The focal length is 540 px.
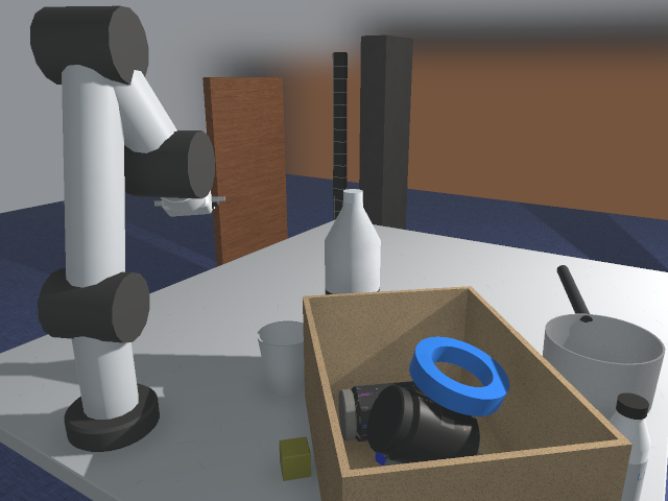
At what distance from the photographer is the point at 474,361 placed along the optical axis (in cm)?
66.3

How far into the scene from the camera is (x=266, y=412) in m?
0.81

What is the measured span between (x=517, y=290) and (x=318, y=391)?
0.79 meters

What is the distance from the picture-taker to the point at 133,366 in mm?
757

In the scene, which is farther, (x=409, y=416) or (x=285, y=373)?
(x=285, y=373)

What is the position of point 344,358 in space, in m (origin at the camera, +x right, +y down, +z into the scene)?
(0.017, 0.165, 0.828)

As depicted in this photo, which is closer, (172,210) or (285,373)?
(285,373)

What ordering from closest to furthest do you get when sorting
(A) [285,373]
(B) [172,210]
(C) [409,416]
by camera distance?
(C) [409,416], (A) [285,373], (B) [172,210]

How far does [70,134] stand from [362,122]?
1.67 m

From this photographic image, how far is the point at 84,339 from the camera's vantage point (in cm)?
70.2

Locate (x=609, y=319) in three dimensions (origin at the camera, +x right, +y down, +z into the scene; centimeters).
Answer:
(46.1, 11.6, 89.3)

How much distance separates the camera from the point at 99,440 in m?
0.72

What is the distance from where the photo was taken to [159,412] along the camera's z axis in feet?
2.61

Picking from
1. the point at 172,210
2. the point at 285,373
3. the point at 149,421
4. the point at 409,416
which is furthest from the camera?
the point at 172,210

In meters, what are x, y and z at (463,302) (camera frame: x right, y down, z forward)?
(0.200, 0.079, 0.827)

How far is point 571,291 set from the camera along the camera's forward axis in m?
0.97

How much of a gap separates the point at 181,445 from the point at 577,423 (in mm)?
504

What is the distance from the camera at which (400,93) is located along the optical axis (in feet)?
7.38

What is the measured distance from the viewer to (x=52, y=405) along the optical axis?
833 millimetres

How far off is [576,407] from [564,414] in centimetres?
2.8

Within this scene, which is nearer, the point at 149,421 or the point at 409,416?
the point at 409,416

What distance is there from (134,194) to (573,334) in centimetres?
73.9

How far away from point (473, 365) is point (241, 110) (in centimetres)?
180.6
